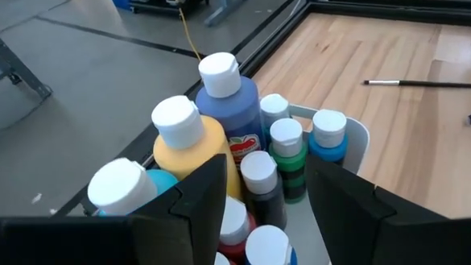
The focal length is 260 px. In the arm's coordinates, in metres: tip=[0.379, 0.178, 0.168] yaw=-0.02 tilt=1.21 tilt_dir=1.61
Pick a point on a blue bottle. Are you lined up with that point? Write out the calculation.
Blue bottle: pixel (228, 96)
Going straight down, the gripper lands at: (279, 240)
Error right in the picture ≈ -0.025 m
Error up in the picture ≈ 0.088 m
Picture right, in the arm's axes = (cos(yaw), sin(yaw)) = (cos(-0.02), sin(-0.02)) = (1.000, -0.020)
Picture up, in the arm's axes = (-sin(yaw), cos(yaw)) = (0.020, 1.000)
Move = error right × picture right + error up × picture up = -0.025 × (1.000, -0.020) + 0.088 × (0.020, 1.000) = (-0.023, 0.088) m
New position = tip + move = (0.379, 0.178) + (-0.023, 0.088) = (0.356, 0.266) m
Distance to move = √((-0.023)² + 0.088²) = 0.091 m
Lined up (within 0.02 m)? 0.091 ≥ 0.02, so no
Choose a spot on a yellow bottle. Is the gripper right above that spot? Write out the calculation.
Yellow bottle: pixel (190, 140)
Going straight down, the gripper lands at: (279, 240)
Error right in the picture ≈ -0.046 m
Error up in the picture ≈ 0.044 m
Picture right, in the arm's axes = (cos(yaw), sin(yaw)) = (cos(-0.02), sin(-0.02)) = (1.000, -0.020)
Picture up, in the arm's axes = (-sin(yaw), cos(yaw)) = (0.020, 1.000)
Move = error right × picture right + error up × picture up = -0.046 × (1.000, -0.020) + 0.044 × (0.020, 1.000) = (-0.045, 0.045) m
New position = tip + move = (0.379, 0.178) + (-0.045, 0.045) = (0.334, 0.223) m
Distance to move = √((-0.045)² + 0.045²) = 0.064 m
Lined up (within 0.02 m)? 0.064 ≥ 0.02, so no
